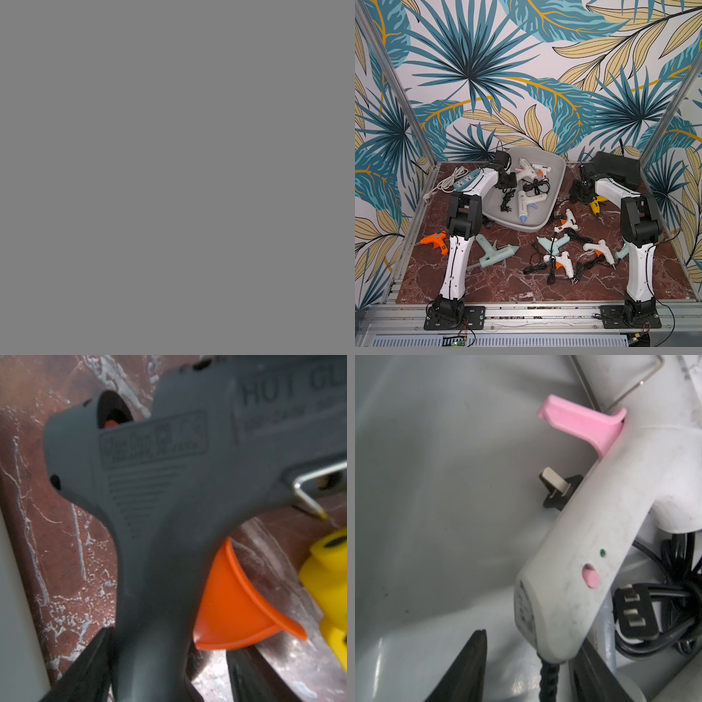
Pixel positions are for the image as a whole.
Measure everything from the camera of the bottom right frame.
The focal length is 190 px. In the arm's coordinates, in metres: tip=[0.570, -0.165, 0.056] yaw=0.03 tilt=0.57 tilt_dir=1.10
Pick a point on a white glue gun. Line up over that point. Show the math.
White glue gun: pixel (610, 523)
Where the gripper would land: (526, 637)
Offset right in the image ≈ 0.030 m
Offset up in the image ≈ 0.051 m
Image right, in the arm's axes = (cos(yaw), sin(yaw)) = (cos(0.03), sin(0.03)) = (1.000, 0.030)
Image up, in the arm's axes = (-sin(yaw), cos(yaw)) = (-0.030, 1.000)
Move = offset right × image right + offset up × image up = 0.030 × (1.000, 0.030) + 0.051 × (-0.030, 1.000) = (0.028, 0.052) m
Target = tip + move = (0.570, -0.165) + (0.028, 0.052) = (0.598, -0.113) m
Length of the move = √(0.028² + 0.052²) = 0.059 m
Lined up to begin with (within 0.02 m)? 0.059 ≥ 0.02, so no
